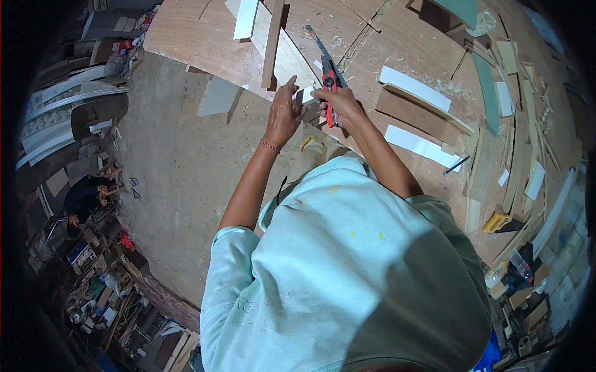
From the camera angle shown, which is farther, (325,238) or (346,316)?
(325,238)

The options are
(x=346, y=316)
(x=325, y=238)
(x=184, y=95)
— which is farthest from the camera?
(x=184, y=95)

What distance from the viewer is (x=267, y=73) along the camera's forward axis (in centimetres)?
37.9

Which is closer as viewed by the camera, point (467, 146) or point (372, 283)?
point (372, 283)

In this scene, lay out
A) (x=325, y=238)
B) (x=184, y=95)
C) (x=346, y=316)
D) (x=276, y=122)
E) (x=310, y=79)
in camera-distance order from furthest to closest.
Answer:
(x=184, y=95) > (x=310, y=79) > (x=276, y=122) > (x=325, y=238) > (x=346, y=316)

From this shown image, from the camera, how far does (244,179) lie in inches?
13.44

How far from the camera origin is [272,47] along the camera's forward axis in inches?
13.78

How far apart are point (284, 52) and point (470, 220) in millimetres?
746

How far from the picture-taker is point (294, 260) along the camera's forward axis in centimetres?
21.6

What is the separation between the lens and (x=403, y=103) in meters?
0.374

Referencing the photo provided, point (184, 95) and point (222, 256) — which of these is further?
point (184, 95)

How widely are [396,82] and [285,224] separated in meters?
0.391

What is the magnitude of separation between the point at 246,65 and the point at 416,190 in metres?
0.489

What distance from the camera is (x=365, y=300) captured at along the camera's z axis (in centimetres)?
15.8

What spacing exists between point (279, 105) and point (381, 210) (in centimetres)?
25.0

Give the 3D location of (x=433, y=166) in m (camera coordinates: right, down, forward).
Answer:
(0.344, -0.073, 0.442)

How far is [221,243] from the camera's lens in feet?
0.914

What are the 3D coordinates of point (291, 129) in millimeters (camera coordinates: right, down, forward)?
(-32, -118, 343)

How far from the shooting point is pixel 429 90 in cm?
35.3

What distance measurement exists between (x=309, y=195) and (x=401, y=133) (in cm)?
29.1

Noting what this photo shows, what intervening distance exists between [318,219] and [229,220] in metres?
0.168

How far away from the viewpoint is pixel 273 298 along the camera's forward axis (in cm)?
18.0

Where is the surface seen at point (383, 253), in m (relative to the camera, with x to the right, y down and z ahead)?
(0.087, 0.071, 0.203)
